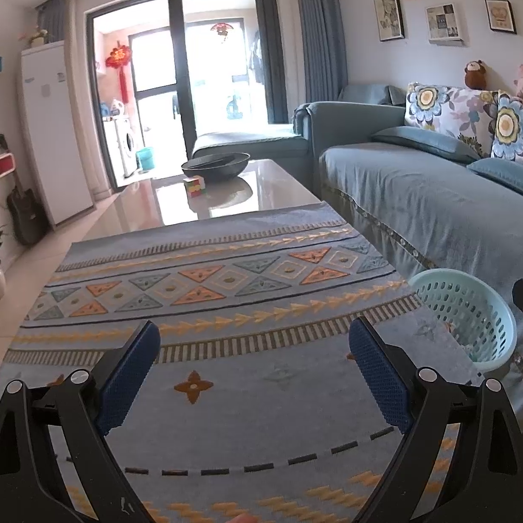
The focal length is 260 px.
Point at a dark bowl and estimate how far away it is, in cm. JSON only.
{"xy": [213, 171], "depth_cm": 84.0}
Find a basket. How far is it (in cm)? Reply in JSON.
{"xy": [475, 315], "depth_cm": 42.6}
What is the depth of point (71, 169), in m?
1.820
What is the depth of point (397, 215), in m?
0.826
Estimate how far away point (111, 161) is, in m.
2.415
